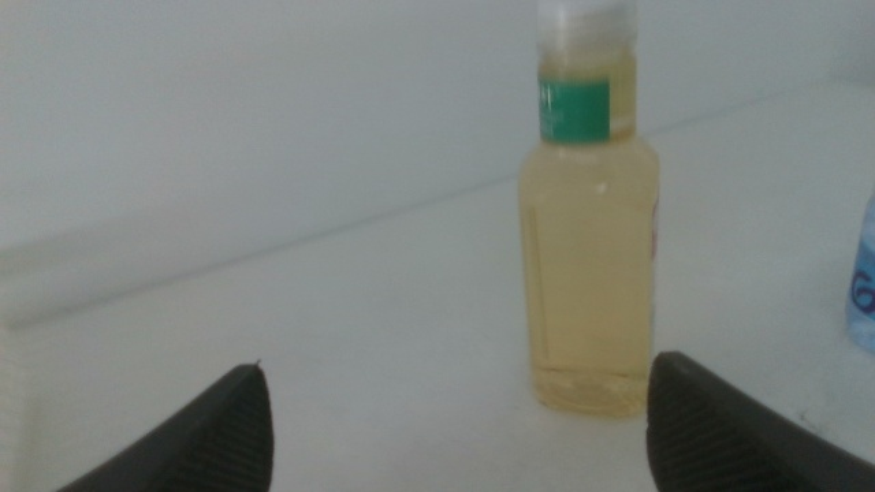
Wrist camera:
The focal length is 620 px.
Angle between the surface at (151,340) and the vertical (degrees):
90
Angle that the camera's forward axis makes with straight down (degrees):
61
